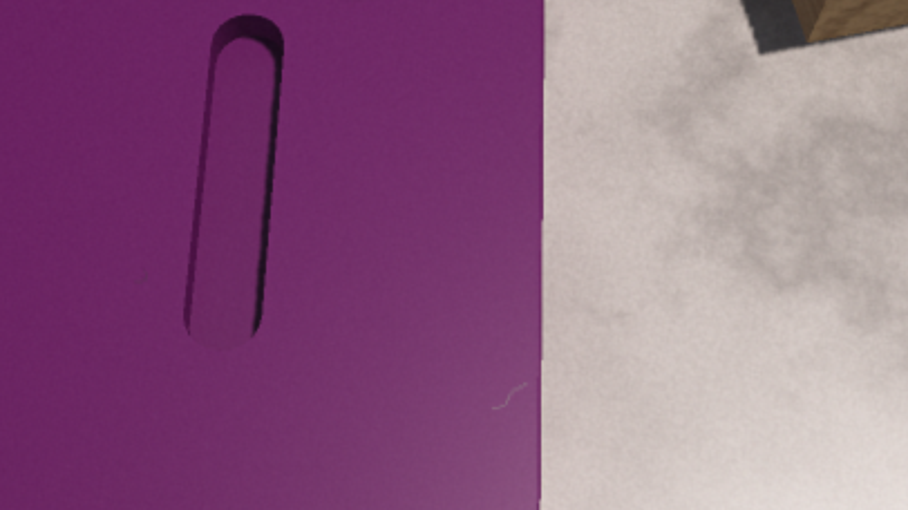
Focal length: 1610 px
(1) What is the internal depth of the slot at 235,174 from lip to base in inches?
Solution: 0.3
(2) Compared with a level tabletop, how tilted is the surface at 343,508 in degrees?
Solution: 0
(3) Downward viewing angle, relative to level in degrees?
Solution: 68
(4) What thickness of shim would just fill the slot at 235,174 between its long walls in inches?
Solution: 0.5
